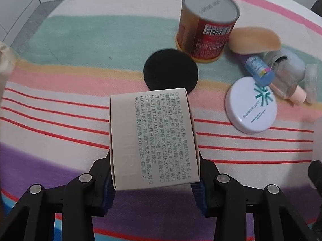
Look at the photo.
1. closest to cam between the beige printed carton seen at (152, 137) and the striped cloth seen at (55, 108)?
The beige printed carton.
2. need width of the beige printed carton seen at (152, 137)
42 mm.
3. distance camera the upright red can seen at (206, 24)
130 mm.
